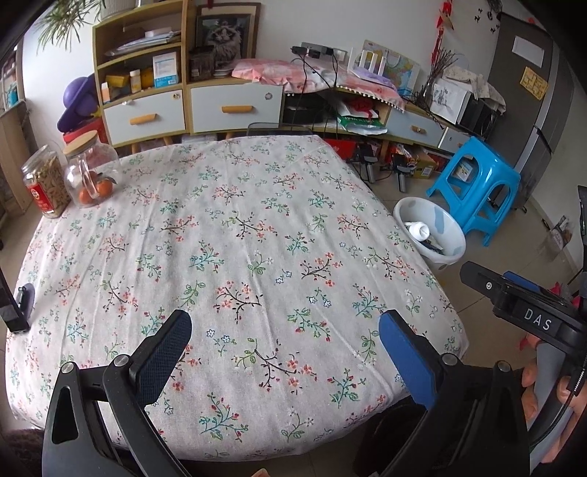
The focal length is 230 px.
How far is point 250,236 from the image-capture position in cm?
32.4

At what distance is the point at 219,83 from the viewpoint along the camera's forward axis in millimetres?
684

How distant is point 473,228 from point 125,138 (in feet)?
5.619

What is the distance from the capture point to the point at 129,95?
23.88 inches

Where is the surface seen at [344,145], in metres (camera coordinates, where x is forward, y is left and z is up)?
(1.071, -0.300, 0.531)

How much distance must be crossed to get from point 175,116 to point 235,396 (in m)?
0.975

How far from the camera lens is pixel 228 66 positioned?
0.752m

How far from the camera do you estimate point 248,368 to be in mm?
207

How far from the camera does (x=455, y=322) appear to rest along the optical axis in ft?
0.819

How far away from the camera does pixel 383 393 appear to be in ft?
0.637

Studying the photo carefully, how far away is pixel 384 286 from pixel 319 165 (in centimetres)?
31.1

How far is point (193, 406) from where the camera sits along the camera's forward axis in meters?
0.170

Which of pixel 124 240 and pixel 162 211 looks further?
pixel 162 211

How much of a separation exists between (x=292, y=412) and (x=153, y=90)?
1059 mm

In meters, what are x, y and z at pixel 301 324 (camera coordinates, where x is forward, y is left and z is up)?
(0.247, -0.016, -0.090)

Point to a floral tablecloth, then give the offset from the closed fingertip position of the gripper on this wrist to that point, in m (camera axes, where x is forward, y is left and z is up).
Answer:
(234, 234), offset (0.194, 0.078, 0.053)

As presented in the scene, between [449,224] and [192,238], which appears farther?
[449,224]

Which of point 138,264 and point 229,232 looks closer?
point 138,264
